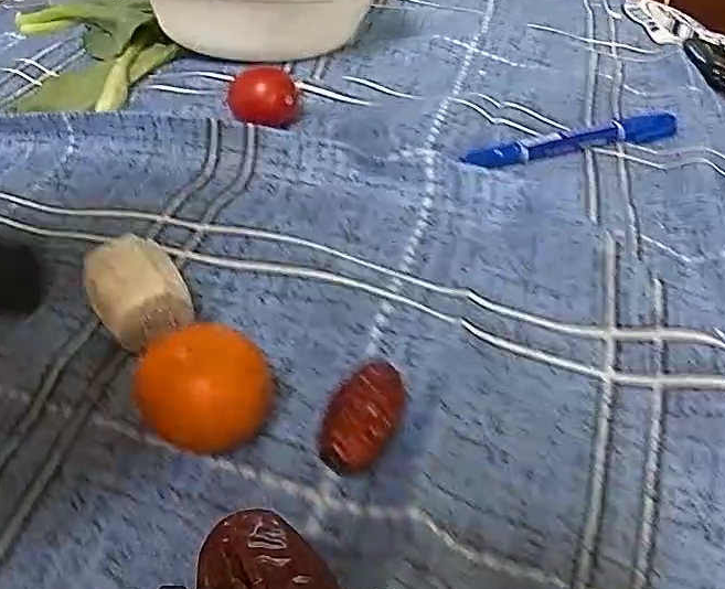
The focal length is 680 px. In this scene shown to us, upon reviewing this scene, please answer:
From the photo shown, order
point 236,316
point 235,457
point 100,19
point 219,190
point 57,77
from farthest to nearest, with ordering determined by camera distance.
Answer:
1. point 100,19
2. point 57,77
3. point 219,190
4. point 236,316
5. point 235,457

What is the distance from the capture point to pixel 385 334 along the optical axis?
7.68 inches

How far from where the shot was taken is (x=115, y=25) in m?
0.365

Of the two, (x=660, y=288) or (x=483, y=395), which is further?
(x=660, y=288)

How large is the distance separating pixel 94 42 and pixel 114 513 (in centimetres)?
32.2

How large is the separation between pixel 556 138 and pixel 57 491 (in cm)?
24.1

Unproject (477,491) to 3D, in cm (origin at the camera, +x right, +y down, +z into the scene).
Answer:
(2.8, 4.6, 15.7)

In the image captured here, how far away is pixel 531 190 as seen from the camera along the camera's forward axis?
255 mm

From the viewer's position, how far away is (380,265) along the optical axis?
22.0 cm

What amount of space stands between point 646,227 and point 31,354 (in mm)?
221

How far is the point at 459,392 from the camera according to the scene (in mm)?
180

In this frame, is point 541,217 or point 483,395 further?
point 541,217

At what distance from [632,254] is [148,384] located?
0.170 meters

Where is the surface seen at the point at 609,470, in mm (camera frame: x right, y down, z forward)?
(65, 43, 163)

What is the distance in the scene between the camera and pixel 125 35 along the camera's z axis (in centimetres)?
35.4

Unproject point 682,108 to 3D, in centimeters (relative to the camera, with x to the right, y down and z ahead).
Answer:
(17.6, -10.8, 33.5)

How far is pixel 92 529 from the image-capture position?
14.5 centimetres

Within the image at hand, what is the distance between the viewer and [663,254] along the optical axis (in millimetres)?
234

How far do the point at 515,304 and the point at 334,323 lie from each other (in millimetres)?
57

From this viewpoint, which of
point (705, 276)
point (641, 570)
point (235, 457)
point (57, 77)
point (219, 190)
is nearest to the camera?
point (641, 570)

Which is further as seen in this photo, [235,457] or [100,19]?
[100,19]

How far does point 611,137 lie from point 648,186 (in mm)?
40

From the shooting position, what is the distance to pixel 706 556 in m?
0.145
